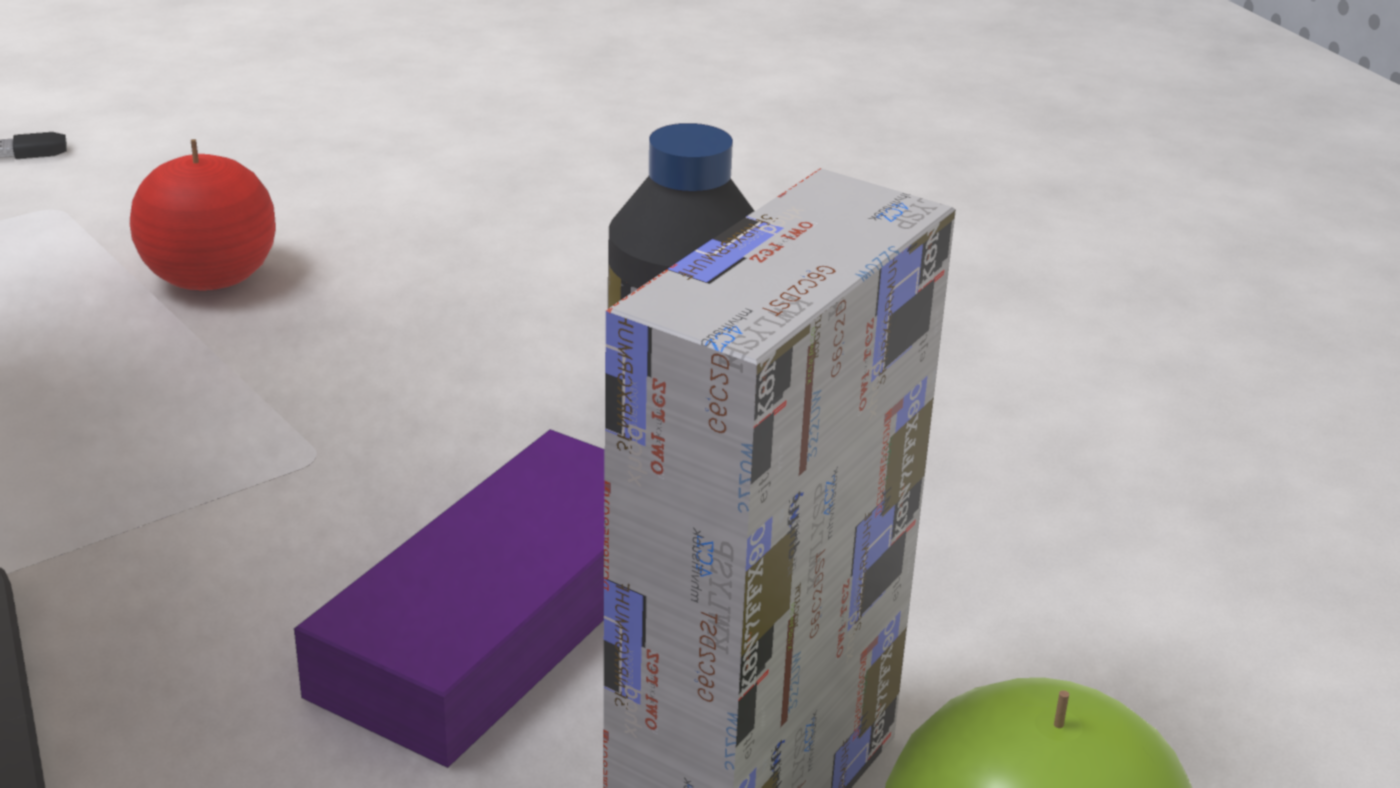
[request] Any idea how far the plug @ (34, 145) is from the box @ (467, 606)? Report lengths in inches.
[reply] 18.0 inches.
[request] Estimate the distance from the camera to the spot at pixel (687, 505). Report lengths in inches.
[reply] 16.8 inches.
[request] Quick one: depth of the spot at pixel (280, 294)? Report lengths in inches.
[reply] 31.0 inches.
[request] Estimate the real-world distance between the spot at pixel (687, 505) and the spot at pixel (1211, 510). Report lengths in inches.
[reply] 12.2 inches.
[request] What's the spatial distance between the spot at pixel (711, 232) and the spot at pixel (1047, 297)? Report lengths in inches.
[reply] 8.7 inches.
[request] Find the depth of the box @ (467, 606). Report lengths in inches.
[reply] 22.1 inches.
[request] The spot at pixel (851, 477) closer than the spot at pixel (1047, 297)? True or false?
[reply] True.
